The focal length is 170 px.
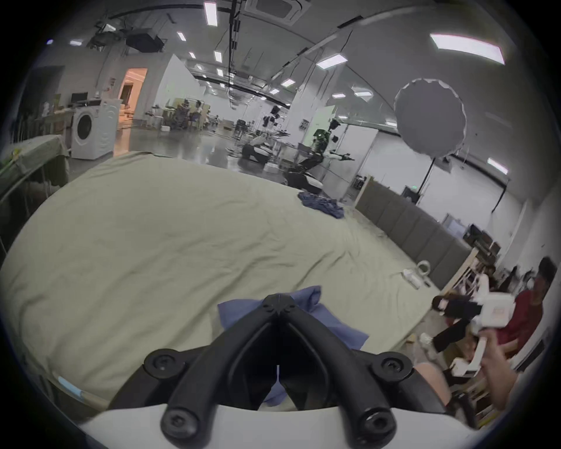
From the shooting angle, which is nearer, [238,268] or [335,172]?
[238,268]

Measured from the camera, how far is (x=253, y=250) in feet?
1.500

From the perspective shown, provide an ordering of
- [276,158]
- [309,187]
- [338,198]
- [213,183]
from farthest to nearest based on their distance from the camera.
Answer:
[276,158]
[338,198]
[309,187]
[213,183]

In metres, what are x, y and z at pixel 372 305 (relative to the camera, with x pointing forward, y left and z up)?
(0.449, -0.300, -0.261)

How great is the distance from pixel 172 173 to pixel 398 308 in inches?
44.64

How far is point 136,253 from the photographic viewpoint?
0.873 ft

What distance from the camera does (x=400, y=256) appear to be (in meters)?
1.030

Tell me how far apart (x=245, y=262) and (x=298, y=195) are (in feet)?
2.677

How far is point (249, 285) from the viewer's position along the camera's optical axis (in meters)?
0.346

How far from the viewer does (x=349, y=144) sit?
3.361 m

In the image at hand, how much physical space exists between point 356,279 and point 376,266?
0.851ft

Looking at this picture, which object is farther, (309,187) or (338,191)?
(338,191)

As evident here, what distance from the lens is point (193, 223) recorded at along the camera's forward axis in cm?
44.1

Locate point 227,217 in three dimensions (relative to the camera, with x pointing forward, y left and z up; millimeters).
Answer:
(547, 182, 29)

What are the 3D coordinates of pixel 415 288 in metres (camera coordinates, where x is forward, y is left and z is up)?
(0.685, -0.752, -0.352)

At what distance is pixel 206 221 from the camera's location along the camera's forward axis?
0.475 metres

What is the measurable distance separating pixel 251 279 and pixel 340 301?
0.835 feet

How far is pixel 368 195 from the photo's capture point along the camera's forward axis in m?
1.494

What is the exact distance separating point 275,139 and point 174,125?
430.6cm

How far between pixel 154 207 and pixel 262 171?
129.56 inches

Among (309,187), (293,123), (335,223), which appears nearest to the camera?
(335,223)

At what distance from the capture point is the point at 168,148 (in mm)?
2612

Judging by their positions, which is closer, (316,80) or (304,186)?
(304,186)
